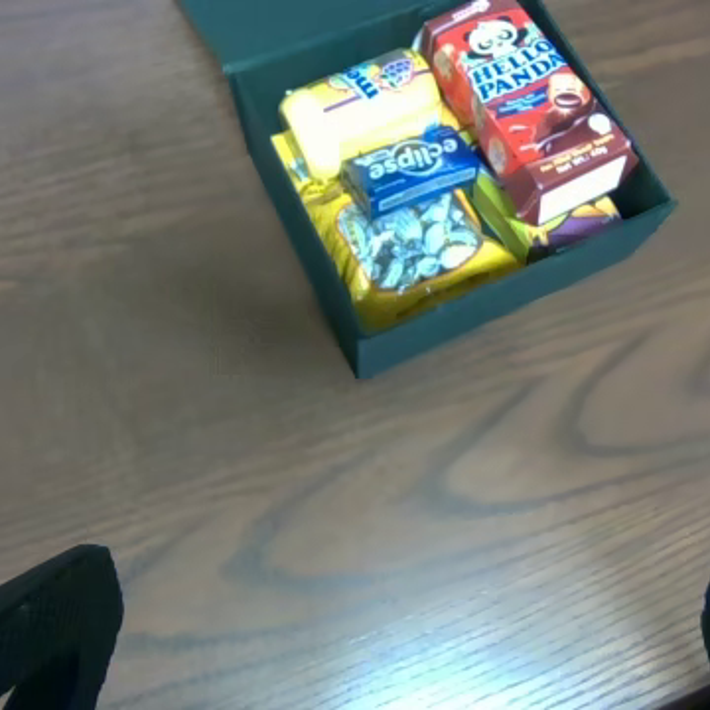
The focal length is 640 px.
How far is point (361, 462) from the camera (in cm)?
38.8
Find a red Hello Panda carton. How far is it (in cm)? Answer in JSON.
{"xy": [557, 148], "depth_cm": 34.8}
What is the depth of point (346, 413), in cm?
39.6
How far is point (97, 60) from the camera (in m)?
0.45
